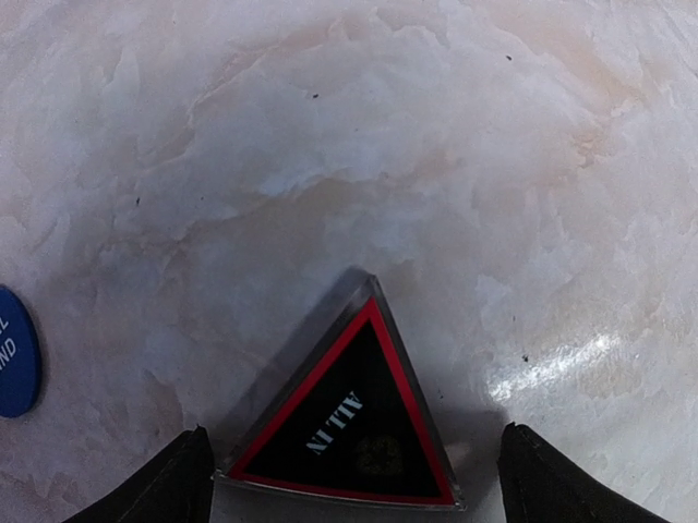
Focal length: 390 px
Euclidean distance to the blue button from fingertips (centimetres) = 11.5
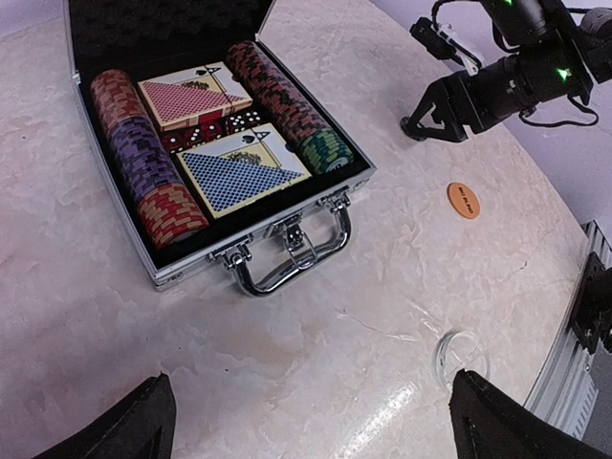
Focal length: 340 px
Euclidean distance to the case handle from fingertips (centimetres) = 15.9
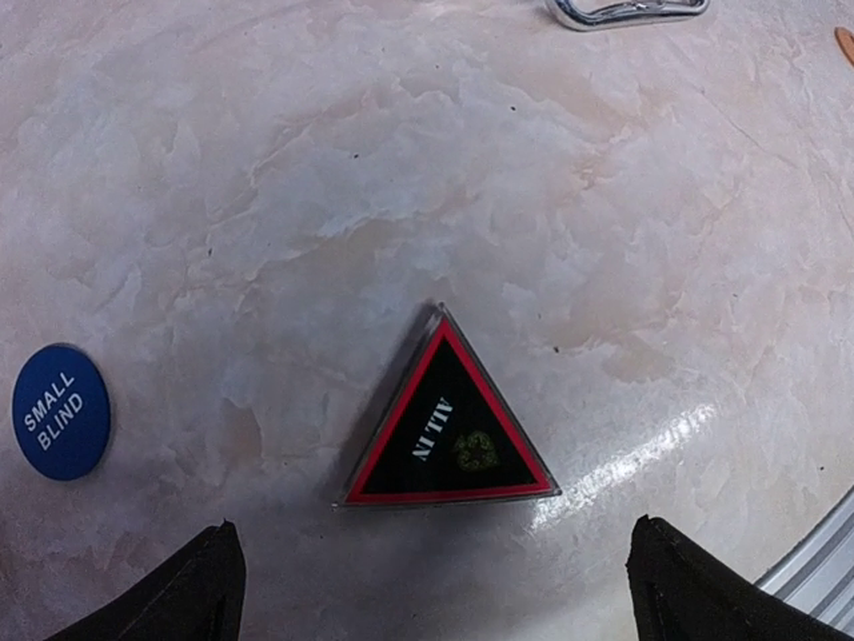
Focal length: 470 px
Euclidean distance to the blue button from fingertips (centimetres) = 13.8
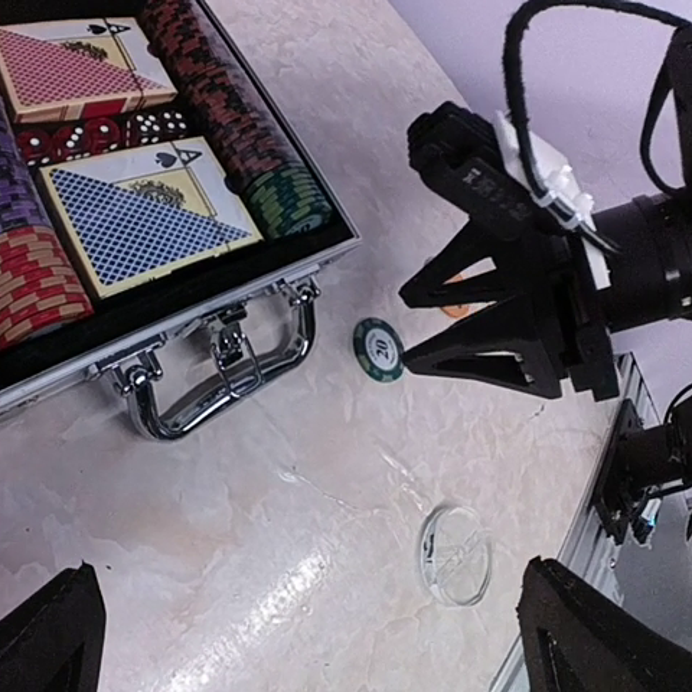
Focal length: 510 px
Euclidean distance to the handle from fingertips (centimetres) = 13.8
